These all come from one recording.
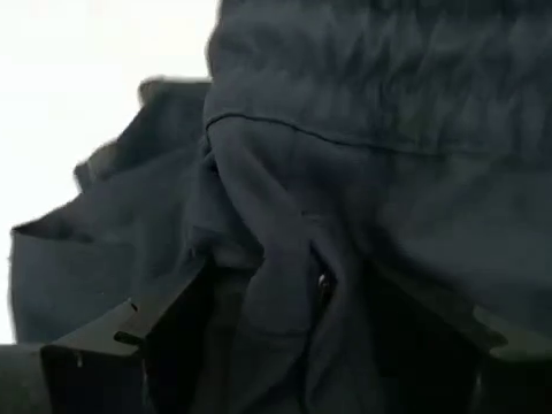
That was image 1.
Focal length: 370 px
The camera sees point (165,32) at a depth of 231 mm.
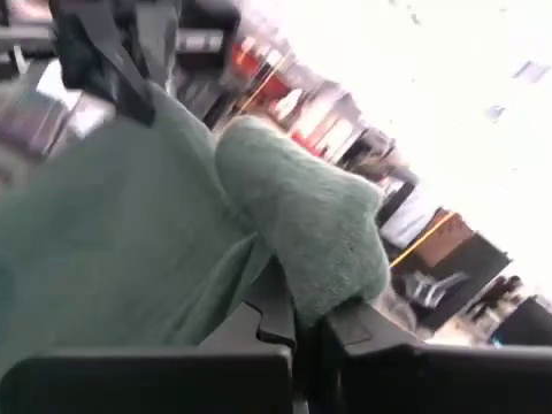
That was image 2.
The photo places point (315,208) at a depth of 93 mm.
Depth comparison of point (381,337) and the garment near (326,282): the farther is the garment near (326,282).
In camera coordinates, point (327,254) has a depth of 87 mm.
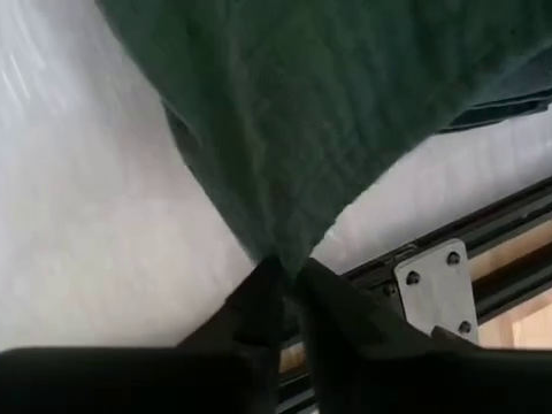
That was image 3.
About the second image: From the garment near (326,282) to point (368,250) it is 13 mm.
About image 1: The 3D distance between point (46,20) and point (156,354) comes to 259 mm.
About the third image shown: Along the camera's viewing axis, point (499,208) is 253 mm out.
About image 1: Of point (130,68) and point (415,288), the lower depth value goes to point (415,288).
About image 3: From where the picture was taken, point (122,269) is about 192 mm away.
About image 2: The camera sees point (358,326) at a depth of 66 mm.
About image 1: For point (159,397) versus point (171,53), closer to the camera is point (159,397).
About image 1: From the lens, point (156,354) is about 62 mm away.
